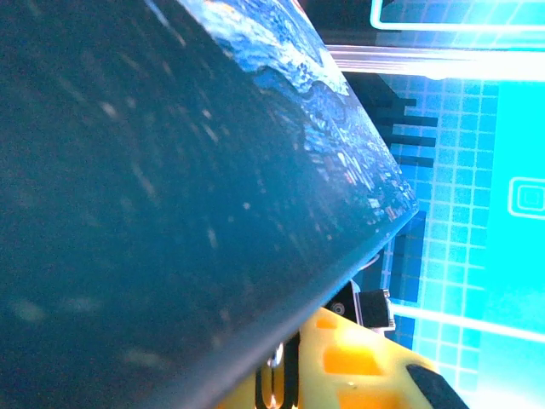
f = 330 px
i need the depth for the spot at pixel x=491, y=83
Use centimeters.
66.1 cm
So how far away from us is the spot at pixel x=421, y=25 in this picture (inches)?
24.1 in
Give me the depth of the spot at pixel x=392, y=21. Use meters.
0.612 m
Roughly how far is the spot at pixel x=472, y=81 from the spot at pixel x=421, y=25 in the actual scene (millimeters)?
164 mm
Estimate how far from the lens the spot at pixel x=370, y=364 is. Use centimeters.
6.2 cm
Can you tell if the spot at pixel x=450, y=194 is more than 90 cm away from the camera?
no
